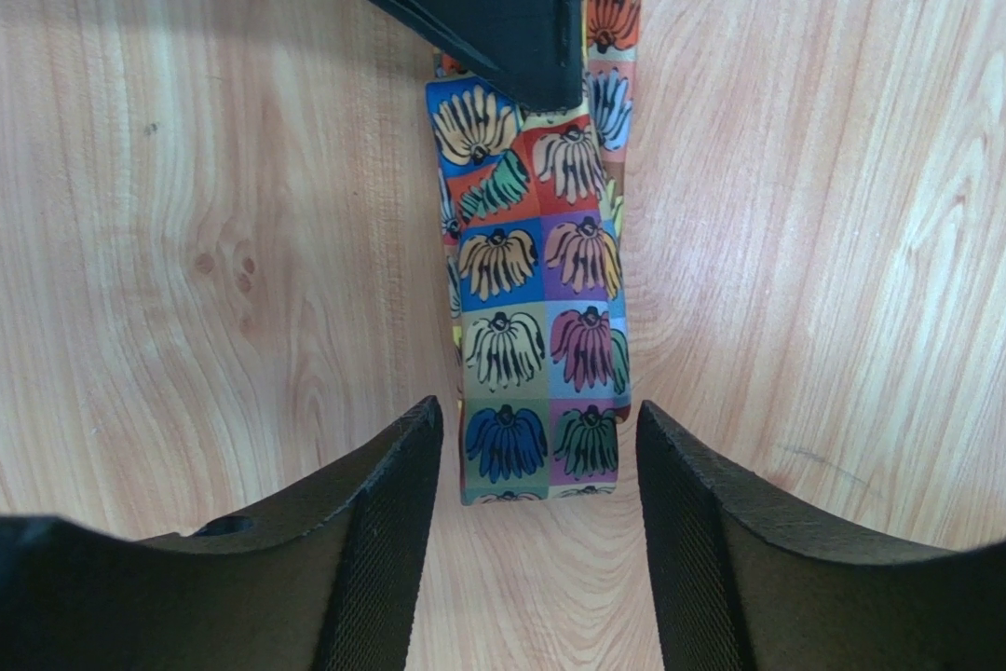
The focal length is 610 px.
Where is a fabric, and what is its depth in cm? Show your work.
Position in the image: (531, 166)
Edge pixels: (445, 249), (618, 253)
Size in pixels = sqrt((618 - 445)^2 + (253 - 249)^2) = 173 px
Actual size ≈ 4.1 cm
Depth = focal length * actual size / size in pixels = 610 * 4.1 / 173 = 14.5 cm
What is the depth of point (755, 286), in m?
0.17
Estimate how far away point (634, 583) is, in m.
0.20
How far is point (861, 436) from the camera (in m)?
0.19
